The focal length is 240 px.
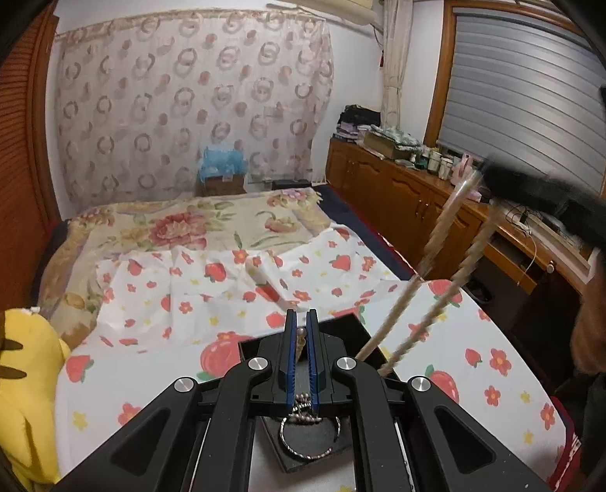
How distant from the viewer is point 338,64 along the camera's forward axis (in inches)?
65.20

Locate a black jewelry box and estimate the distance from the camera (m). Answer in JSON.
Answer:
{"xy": [362, 333], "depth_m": 0.238}

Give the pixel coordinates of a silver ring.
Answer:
[310, 432]

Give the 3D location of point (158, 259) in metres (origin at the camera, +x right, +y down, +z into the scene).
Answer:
(-0.509, 0.043, 0.730)

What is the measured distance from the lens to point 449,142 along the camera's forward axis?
1501 millimetres

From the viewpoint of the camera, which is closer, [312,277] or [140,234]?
[312,277]

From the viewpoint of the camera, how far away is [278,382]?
0.237 feet

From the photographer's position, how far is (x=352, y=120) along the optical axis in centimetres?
186.9

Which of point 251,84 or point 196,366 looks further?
point 251,84

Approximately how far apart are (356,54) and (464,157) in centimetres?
137.0

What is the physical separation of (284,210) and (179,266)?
2.074 feet

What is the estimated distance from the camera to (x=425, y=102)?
1.523 meters

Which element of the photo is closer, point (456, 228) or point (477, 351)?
point (477, 351)

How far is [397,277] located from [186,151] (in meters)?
1.712

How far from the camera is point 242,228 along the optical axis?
3.346 feet

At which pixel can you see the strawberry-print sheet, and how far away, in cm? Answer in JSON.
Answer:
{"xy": [458, 343], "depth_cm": 29.3}

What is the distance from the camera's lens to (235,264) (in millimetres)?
750

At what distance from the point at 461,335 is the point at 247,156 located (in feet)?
6.357

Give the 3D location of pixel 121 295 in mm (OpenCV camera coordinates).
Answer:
(-528, 136, 538)

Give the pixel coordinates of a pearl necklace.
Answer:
(470,261)

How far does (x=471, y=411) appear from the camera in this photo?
0.195m
